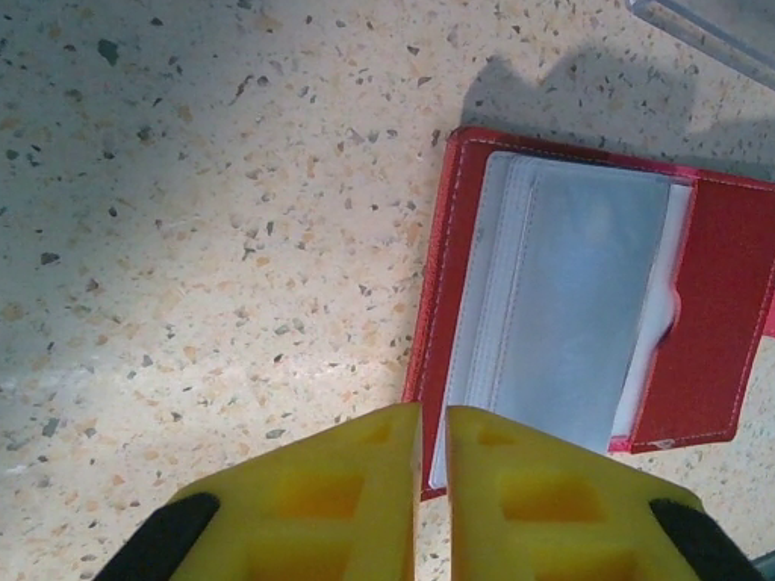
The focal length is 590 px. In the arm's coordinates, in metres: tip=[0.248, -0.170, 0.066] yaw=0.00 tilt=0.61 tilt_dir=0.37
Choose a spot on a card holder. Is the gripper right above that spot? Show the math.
Card holder: at (713, 297)
Where the gripper would land: (303, 313)
Error right in the image ≈ 0.149 m
Error up in the image ≈ -0.026 m, after correcting for the viewing angle (in raw pixels, the point is above the landing spot)
Image right, in the arm's axes = (cos(yaw), sin(yaw)) = (cos(0.00), sin(0.00)) = (1.000, 0.000)
Image up, in the arm's axes = (-sin(yaw), cos(yaw)) = (0.000, 1.000)
Move = error right × image right + error up × image up = 0.149 × (1.000, 0.000) + (-0.026) × (0.000, 1.000) = (0.149, -0.026) m
New position = tip + move = (0.248, -0.170) + (0.149, -0.026) = (0.397, -0.196) m
Distance to move = √(0.149² + (-0.026)²) = 0.151 m
Lined up (within 0.02 m)? 0.151 ≥ 0.02, so no
